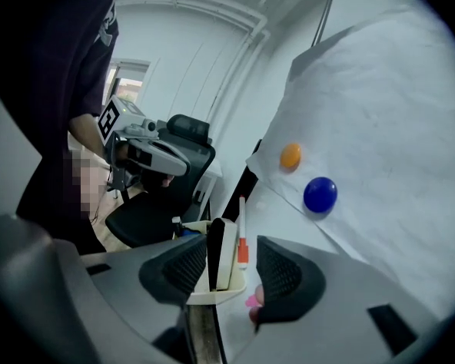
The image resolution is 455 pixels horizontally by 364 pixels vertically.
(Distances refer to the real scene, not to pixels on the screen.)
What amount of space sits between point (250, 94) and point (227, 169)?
118.9cm

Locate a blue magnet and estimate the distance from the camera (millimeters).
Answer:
(320,194), 74 millimeters

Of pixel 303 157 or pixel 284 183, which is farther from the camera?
pixel 284 183

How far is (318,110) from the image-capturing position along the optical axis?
92mm

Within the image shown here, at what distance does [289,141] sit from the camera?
0.433 ft

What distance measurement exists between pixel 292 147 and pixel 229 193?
1.167 m

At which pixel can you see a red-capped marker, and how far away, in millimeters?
(244, 233), 169 millimeters

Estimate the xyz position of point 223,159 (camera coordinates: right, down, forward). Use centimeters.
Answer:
(-6.3, -33.4, 168.2)

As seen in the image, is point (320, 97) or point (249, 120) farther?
point (249, 120)

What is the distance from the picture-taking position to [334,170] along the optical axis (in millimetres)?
72

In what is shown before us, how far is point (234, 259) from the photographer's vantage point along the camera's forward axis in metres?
0.162

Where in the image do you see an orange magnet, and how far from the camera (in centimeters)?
(291, 156), 11.5 centimeters

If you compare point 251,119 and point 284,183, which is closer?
point 284,183

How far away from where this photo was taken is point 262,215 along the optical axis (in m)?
0.150

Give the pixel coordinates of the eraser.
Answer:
(225, 260)

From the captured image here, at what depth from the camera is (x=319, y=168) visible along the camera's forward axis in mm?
86

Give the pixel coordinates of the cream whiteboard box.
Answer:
[212,294]

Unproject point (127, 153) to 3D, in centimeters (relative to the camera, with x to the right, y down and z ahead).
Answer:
(-17.3, -4.7, 16.1)

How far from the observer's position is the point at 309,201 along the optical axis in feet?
0.273

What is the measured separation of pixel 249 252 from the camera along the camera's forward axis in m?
0.150

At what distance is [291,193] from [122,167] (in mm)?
265

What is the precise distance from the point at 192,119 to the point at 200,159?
0.333m
